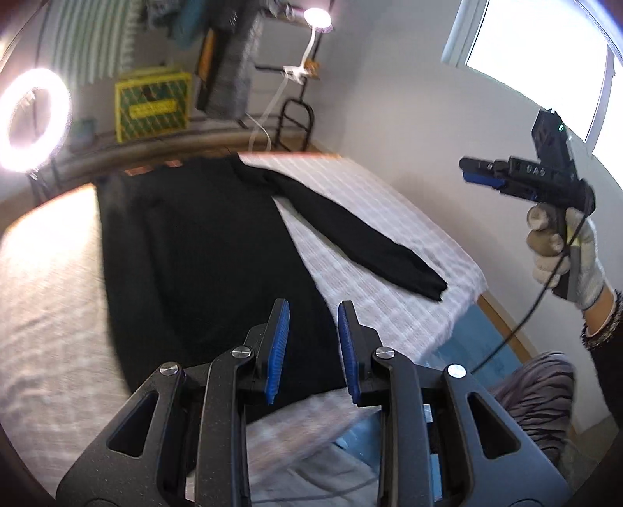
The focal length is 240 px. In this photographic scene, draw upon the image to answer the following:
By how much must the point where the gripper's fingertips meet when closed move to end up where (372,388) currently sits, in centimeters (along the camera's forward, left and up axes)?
(-6.3, -2.0, -1.0)

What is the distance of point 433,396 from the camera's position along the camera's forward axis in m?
0.063

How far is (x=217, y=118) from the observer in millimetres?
851

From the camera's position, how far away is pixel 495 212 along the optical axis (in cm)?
92.3

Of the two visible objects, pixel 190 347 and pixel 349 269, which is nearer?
pixel 190 347

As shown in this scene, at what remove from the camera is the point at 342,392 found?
0.900ft

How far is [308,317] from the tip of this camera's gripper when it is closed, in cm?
22.3

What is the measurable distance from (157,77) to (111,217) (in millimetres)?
724

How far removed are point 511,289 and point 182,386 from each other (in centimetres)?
139.1

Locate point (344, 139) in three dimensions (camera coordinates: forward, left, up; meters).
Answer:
(1.514, -0.222, 0.754)

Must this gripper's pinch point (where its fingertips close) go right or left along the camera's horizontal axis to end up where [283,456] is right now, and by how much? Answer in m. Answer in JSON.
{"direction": "left", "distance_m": 0.033}

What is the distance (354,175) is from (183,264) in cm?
58.6

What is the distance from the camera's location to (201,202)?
0.471 meters

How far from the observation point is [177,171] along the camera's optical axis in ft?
1.691

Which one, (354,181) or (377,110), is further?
(377,110)

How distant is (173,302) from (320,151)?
1.635 metres

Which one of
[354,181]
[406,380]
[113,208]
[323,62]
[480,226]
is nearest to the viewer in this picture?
[406,380]

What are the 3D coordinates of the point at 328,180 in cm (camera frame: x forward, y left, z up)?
(66.9, -4.5, 19.7)

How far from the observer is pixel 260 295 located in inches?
14.07

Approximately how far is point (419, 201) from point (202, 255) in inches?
47.24

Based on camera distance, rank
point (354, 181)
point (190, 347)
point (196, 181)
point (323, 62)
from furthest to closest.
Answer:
1. point (323, 62)
2. point (354, 181)
3. point (196, 181)
4. point (190, 347)

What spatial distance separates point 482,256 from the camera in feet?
3.365

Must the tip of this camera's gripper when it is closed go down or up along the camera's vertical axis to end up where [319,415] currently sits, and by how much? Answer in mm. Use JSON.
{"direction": "down", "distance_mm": 168}

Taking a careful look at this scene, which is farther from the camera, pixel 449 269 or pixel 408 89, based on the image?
pixel 408 89

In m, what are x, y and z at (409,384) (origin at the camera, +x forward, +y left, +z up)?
(0.062, -0.030, -0.042)

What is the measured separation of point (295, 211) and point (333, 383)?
0.363 m

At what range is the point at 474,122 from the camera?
862 mm
